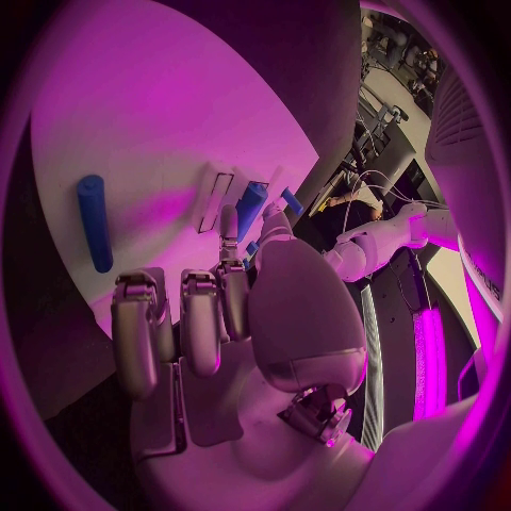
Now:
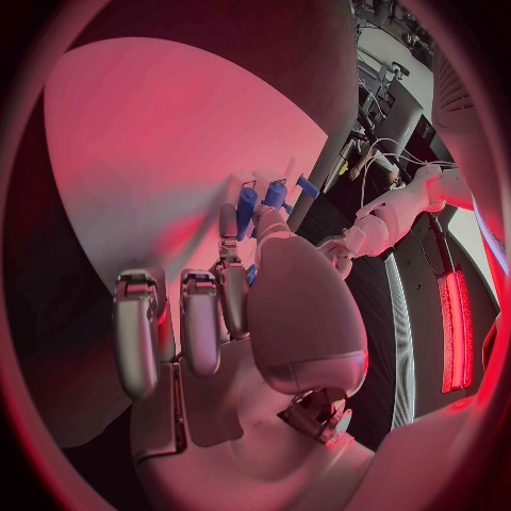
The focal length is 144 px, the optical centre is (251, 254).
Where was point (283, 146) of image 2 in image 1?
[271, 151]
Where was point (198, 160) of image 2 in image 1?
[175, 136]
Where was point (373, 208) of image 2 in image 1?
[353, 235]
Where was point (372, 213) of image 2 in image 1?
[352, 240]
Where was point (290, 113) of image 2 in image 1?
[282, 118]
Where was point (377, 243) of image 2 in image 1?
[354, 269]
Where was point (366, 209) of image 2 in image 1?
[347, 235]
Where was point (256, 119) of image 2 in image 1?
[244, 112]
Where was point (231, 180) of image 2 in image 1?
[207, 169]
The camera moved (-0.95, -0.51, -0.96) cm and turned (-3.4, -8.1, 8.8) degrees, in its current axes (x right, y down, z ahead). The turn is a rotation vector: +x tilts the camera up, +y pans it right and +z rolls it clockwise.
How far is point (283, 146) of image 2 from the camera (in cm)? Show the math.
In image 1: (271, 151)
Lens distortion: too large to triangulate
Estimated depth ~ 13.9 cm
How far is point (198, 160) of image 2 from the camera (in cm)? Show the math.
In image 1: (175, 136)
Lens distortion: too large to triangulate
Estimated depth ~ 7.7 cm
